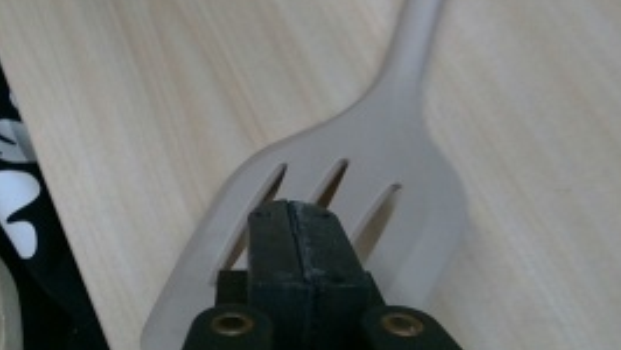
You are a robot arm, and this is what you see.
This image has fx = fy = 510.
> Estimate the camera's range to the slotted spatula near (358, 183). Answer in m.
Approx. 0.179 m
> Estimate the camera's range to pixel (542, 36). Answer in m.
Approx. 0.198 m
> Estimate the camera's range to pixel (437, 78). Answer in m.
Approx. 0.191 m
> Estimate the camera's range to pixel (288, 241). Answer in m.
Approx. 0.091 m
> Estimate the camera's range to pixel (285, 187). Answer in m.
Approx. 0.177 m
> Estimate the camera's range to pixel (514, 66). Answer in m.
Approx. 0.194 m
